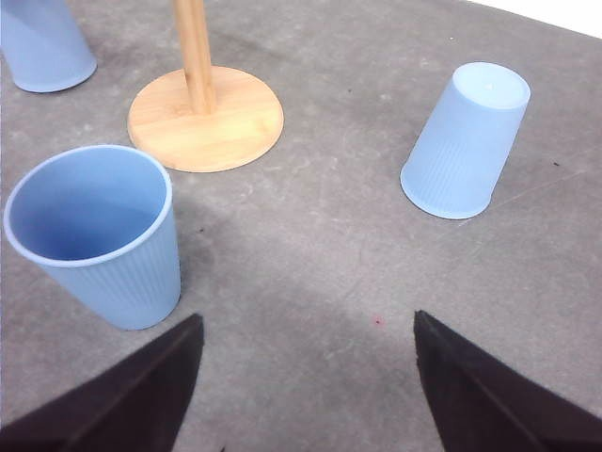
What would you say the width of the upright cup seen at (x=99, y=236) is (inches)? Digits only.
4.2

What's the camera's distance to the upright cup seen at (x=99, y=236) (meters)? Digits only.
0.288

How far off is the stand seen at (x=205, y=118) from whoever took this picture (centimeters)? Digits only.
41.2

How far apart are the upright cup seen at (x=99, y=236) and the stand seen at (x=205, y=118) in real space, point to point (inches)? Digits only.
6.8

